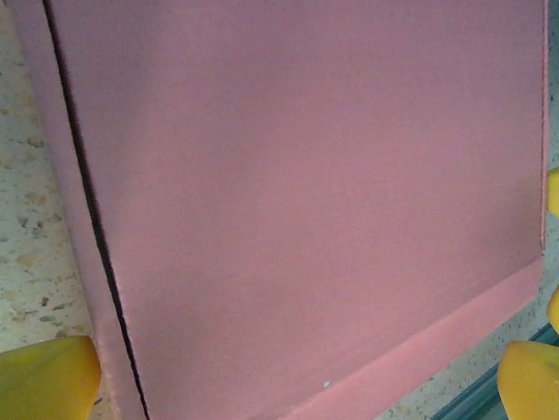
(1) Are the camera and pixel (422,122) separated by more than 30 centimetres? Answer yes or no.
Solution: no
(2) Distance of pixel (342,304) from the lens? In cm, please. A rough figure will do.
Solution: 12
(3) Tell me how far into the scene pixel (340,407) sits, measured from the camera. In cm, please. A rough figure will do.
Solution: 13
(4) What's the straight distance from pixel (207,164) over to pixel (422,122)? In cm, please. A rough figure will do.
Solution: 8
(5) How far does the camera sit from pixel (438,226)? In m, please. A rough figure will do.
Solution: 0.14
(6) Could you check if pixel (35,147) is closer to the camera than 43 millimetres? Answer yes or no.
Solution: no
